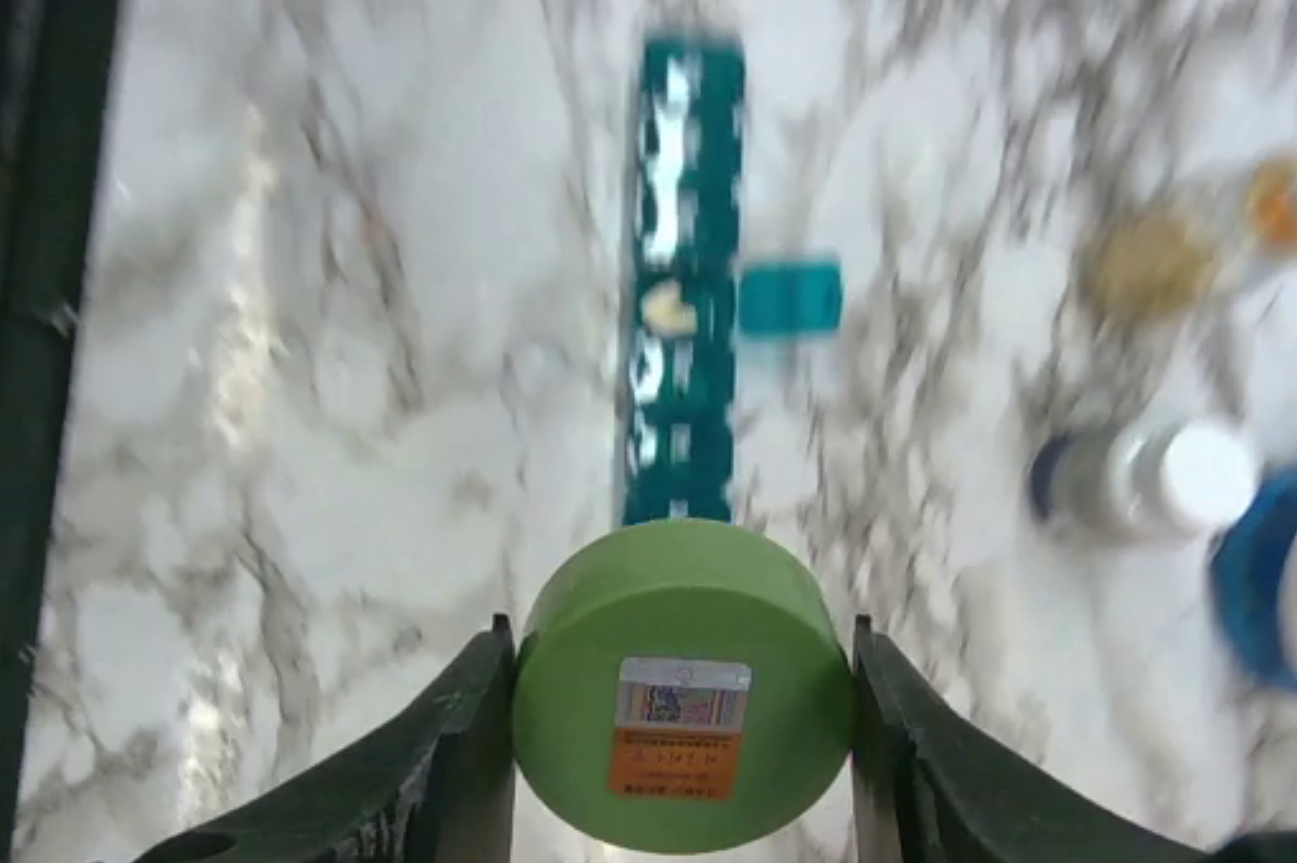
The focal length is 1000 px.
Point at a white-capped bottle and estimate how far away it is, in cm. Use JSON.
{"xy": [1178, 480], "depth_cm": 34.4}
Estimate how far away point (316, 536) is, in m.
0.36
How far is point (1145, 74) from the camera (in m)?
0.45
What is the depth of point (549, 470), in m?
0.38
